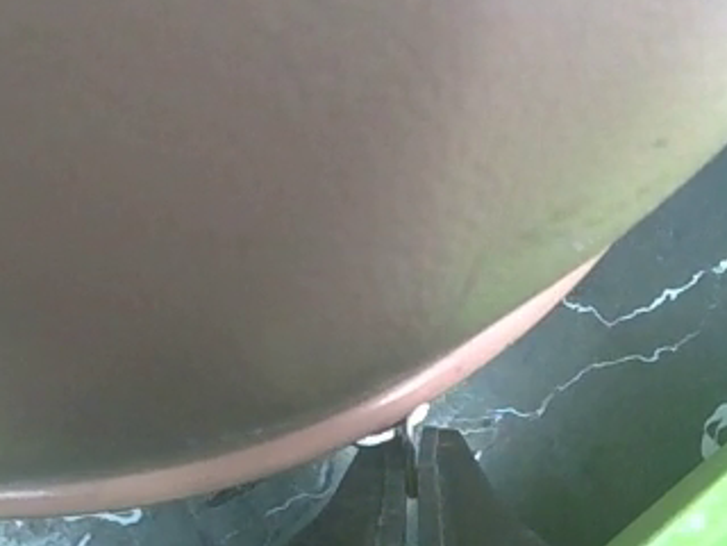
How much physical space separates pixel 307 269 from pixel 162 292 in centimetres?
1.2

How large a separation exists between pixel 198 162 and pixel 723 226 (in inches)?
8.23

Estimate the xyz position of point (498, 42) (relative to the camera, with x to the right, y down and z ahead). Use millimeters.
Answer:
(11, -18, 76)

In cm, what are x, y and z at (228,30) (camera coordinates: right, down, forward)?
(-0.9, -1.7, 7.0)

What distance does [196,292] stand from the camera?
0.274 feet

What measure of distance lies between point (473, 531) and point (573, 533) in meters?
0.155

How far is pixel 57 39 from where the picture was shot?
68 millimetres

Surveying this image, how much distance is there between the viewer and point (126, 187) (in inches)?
2.98

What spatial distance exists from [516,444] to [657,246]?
63 millimetres

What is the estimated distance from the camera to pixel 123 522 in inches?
8.99

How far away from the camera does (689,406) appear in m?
0.248

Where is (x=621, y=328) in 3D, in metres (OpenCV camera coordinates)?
(0.066, 0.014, 0.248)

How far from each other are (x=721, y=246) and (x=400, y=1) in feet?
0.670

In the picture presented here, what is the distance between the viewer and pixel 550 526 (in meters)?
0.240

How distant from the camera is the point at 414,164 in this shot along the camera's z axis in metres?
0.081

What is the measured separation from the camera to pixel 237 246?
82 mm

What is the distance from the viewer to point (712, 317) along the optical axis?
25.2 cm
